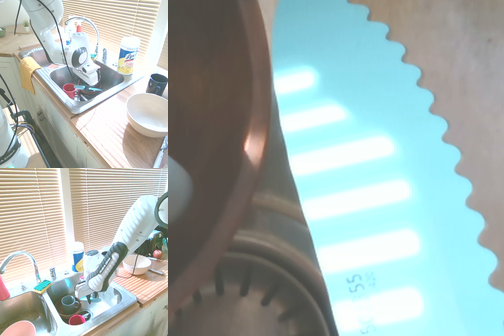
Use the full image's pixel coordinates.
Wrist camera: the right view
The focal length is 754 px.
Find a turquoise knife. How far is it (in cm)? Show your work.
Location: (382, 250)
Edge pixels: (318, 260), (482, 225)
Size in pixels = sqrt((482 - 318)**2 + (260 - 225)**2) = 168 px
Physical size ~ 6.2 cm
Depth = focal length * physical size / size in pixels = 754 * 6.2 / 168 = 27.8 cm
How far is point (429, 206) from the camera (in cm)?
28.1
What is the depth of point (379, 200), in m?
0.282
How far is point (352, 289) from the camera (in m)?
0.277
